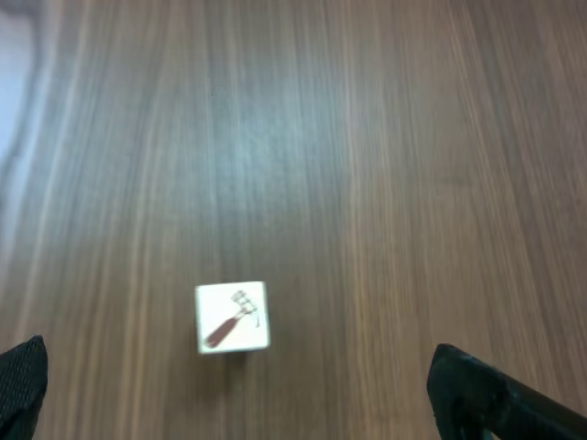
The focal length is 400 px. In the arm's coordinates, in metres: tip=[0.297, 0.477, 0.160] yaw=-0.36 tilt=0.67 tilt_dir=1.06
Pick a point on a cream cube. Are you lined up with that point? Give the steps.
Cream cube: at (232, 322)
Spot straight below the gripper: (217, 340)
Gap right in the image: about 0.007 m
Gap up in the image: about 0.008 m
Image right, in the arm's axes = (cos(yaw), sin(yaw)) = (cos(-0.36), sin(-0.36)) = (0.936, -0.352)
Image up, in the arm's axes = (-sin(yaw), cos(yaw)) = (0.352, 0.936)
Move = gap right * image right + gap up * image up = 0.007 * (0.936, -0.352) + 0.008 * (0.352, 0.936) = (0.009, 0.005) m
Goal = tip + move = (0.297, 0.477) + (0.009, 0.005) = (0.306, 0.482) m
Length of the move = sqrt(0.009^2 + 0.005^2) = 0.010 m
Lined up (within 0.02 m)? 0.010 < 0.02, so yes
